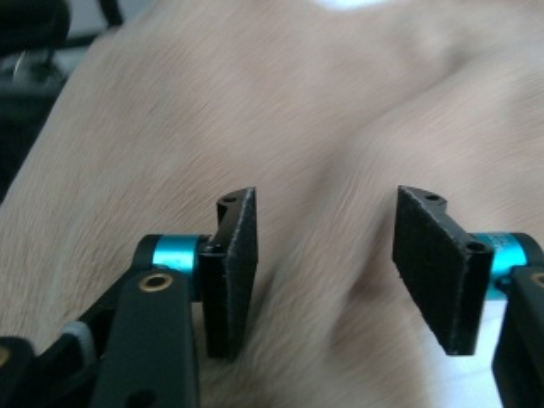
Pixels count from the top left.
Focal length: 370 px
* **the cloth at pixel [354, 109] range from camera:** 219 millimetres
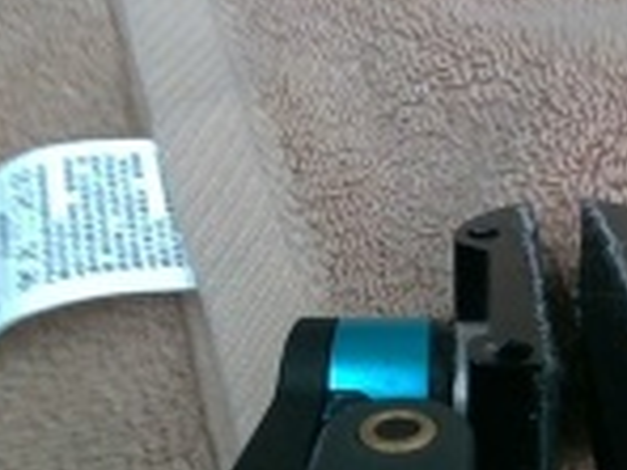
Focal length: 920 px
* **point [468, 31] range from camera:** 154 millimetres
